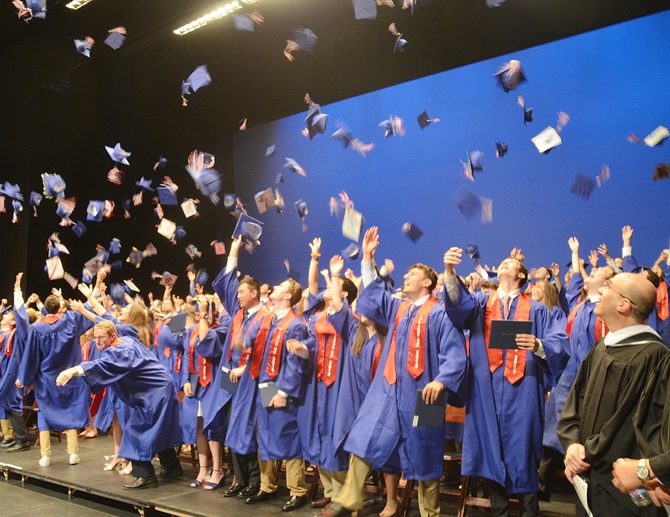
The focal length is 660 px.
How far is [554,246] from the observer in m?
7.80

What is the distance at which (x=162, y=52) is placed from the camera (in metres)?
10.8

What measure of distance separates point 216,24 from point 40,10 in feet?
7.67

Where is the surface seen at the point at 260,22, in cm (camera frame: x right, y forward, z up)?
(-105, 931, 333)

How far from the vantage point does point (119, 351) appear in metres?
5.72

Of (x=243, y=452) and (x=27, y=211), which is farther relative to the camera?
(x=27, y=211)

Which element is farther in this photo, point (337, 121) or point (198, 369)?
point (337, 121)

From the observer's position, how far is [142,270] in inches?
504

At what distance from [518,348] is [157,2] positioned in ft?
25.6

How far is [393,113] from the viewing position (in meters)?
9.42

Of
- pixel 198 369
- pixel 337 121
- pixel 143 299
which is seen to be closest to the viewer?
pixel 198 369

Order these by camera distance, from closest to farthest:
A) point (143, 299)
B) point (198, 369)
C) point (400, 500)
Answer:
1. point (400, 500)
2. point (198, 369)
3. point (143, 299)

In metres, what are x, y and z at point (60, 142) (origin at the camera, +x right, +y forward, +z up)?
(-5.36, 12.90, 2.26)

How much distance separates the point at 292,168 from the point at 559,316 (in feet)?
14.8

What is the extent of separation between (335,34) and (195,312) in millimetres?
4806

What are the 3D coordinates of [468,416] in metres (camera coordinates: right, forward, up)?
(0.84, 4.14, -0.99)

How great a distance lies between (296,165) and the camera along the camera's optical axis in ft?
26.2

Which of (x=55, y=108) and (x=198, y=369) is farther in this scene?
(x=55, y=108)

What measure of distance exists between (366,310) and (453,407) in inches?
35.1

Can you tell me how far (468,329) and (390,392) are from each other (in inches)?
26.1

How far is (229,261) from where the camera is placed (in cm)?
578

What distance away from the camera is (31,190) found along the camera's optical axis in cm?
1320

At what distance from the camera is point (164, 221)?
29.5 feet
